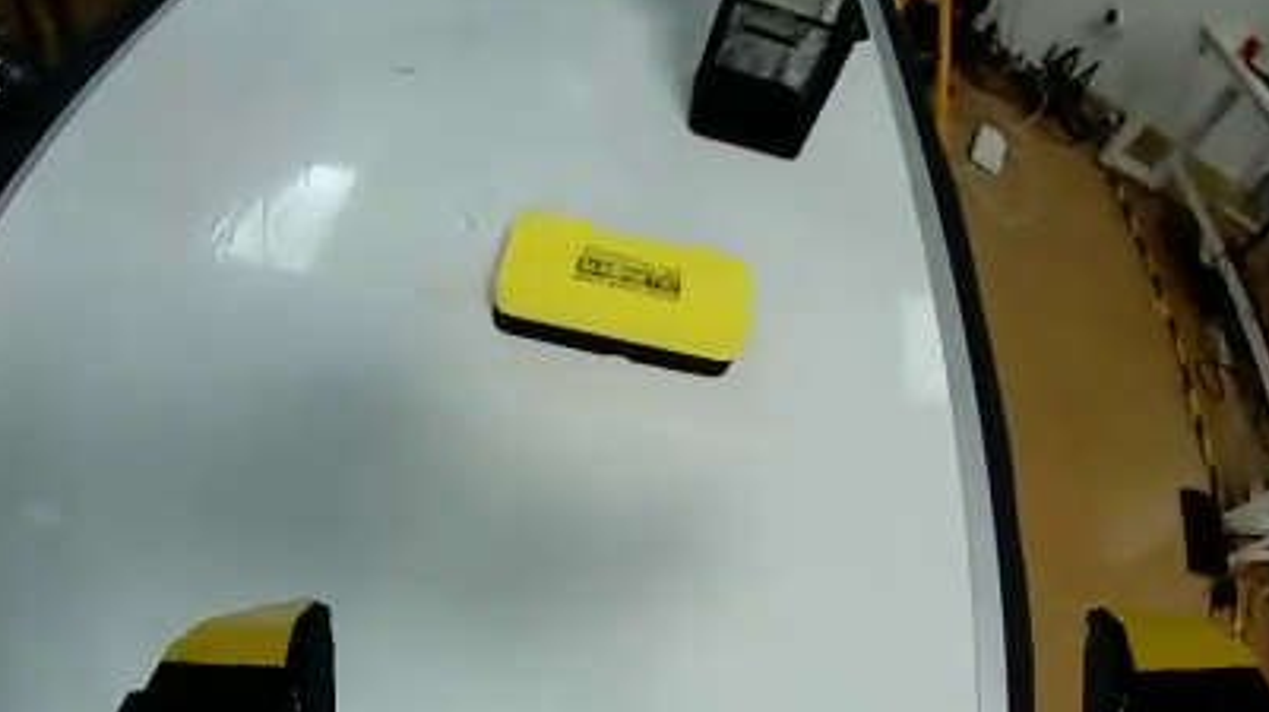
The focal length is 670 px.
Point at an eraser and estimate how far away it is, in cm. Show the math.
Location: (618, 289)
Edges: (498, 263), (748, 318)
Size in the image = √((748 - 498)² + (318 - 263)²) = 256 px
Real size ≈ 11.1 cm
Distance from the camera = focal length × real size / size in the image = 670 × 11.1 / 256 = 29.1 cm
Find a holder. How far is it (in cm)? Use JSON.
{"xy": [767, 77], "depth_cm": 35.6}
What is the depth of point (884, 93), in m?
0.482
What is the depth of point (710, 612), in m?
0.241
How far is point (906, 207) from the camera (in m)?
0.409
